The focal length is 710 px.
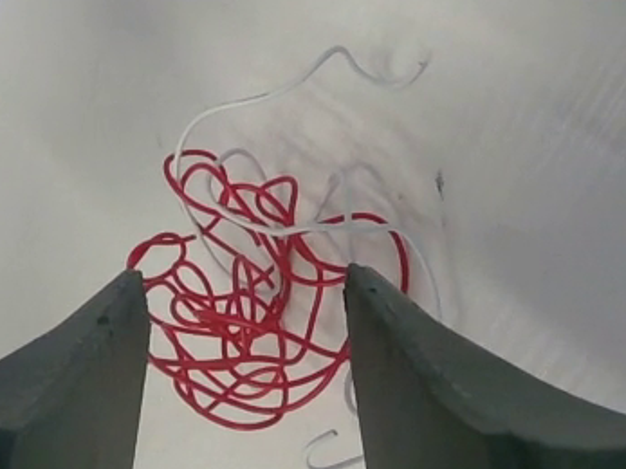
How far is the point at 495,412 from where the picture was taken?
76mm

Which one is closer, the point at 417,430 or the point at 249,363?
the point at 417,430

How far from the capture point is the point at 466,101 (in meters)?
0.197

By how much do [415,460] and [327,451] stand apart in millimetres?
145

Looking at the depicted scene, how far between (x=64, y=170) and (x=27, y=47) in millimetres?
78

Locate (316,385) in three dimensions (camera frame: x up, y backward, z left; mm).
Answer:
(-49, -232, -1)

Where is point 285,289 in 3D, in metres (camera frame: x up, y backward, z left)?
(-0.018, -0.239, 0.010)

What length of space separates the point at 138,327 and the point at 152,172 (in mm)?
164

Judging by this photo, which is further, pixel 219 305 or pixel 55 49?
pixel 55 49

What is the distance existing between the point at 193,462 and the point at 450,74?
17.2 cm

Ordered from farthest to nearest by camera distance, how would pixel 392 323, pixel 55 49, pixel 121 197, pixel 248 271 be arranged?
1. pixel 55 49
2. pixel 121 197
3. pixel 248 271
4. pixel 392 323

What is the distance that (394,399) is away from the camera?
0.339 feet

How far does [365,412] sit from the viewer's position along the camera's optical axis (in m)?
0.130

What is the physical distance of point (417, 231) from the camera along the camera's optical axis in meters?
0.208

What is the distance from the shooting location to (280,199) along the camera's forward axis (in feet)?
0.788

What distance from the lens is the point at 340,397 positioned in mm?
226

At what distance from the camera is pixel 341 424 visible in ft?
0.741

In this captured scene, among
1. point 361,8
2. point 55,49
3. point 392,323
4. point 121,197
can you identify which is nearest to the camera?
point 392,323

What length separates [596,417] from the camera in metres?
0.075

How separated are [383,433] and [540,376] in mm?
87

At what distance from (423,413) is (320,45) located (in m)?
0.165

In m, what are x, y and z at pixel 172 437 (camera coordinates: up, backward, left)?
(-0.080, -0.279, 0.056)

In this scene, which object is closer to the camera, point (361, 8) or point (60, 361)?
point (60, 361)
